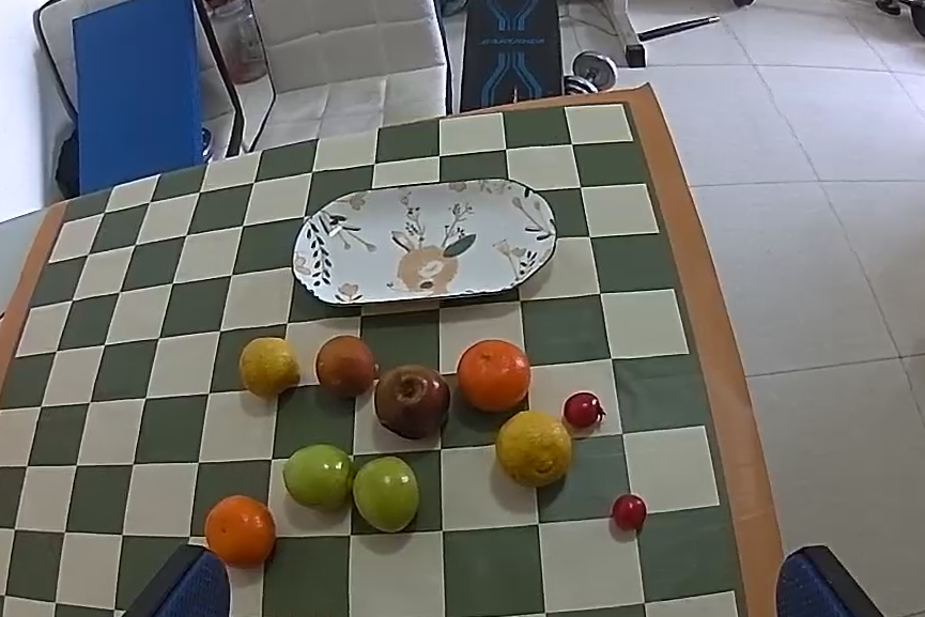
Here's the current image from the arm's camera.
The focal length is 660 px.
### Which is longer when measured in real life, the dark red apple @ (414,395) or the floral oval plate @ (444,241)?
the floral oval plate

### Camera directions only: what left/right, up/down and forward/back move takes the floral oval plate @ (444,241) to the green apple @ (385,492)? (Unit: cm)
left by 3.1 cm, then down by 22.4 cm, then back by 16.6 cm

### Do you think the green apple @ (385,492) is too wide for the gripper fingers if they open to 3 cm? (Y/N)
Y

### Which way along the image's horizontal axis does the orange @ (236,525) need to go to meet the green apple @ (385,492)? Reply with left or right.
right

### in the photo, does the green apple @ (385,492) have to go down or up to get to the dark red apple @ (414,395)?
up

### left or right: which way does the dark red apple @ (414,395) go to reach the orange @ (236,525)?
left

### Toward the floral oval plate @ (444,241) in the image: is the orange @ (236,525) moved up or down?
up

